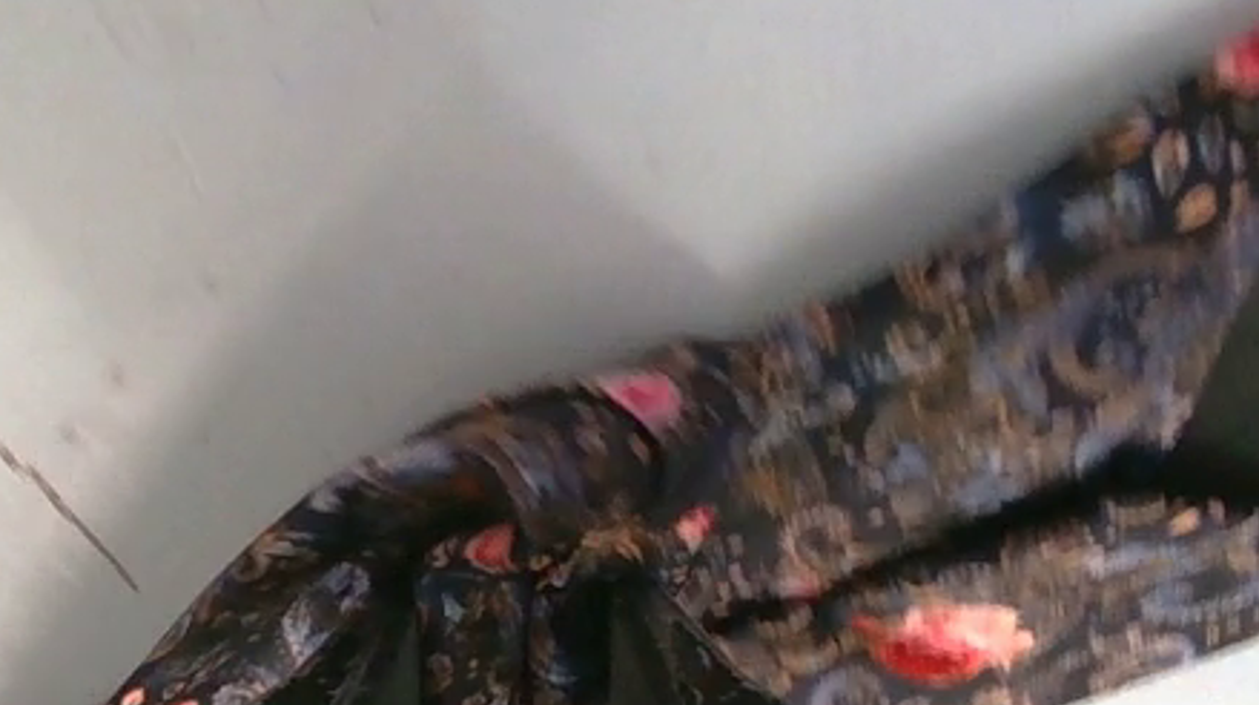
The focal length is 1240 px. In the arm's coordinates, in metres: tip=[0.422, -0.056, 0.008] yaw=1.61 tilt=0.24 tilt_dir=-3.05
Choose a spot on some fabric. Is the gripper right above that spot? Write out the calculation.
Fabric: at (924, 488)
Going straight down, the gripper lands at: (512, 594)
Gap right in the picture ≈ 0.044 m
Gap up in the picture ≈ 0.022 m
Picture right, in the arm's axes = (cos(yaw), sin(yaw)) = (cos(1.61), sin(1.61)) = (-0.039, 0.999)
Picture up, in the arm's axes = (-sin(yaw), cos(yaw)) = (-0.999, -0.039)
Move = gap right × picture right + gap up × picture up = 0.044 × (-0.039, 0.999) + 0.022 × (-0.999, -0.039) = (-0.024, 0.043) m
Target = tip + move = (0.422, -0.056) + (-0.024, 0.043) = (0.398, -0.013) m
Length of the move = √((-0.024)² + 0.043²) = 0.049 m
Lined up (within 0.02 m)? 0.049 ≥ 0.02, so no
